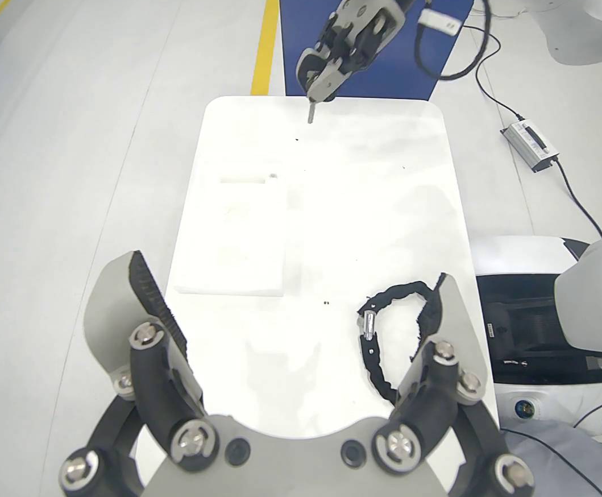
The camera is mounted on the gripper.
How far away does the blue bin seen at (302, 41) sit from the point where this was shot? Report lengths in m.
~0.662 m.
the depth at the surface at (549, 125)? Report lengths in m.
~1.487 m.
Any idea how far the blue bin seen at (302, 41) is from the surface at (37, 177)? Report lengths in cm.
~153.3 cm.
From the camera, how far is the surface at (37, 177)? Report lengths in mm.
~1338 mm.
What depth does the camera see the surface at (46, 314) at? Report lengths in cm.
~105.6 cm.
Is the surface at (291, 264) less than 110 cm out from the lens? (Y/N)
Y.
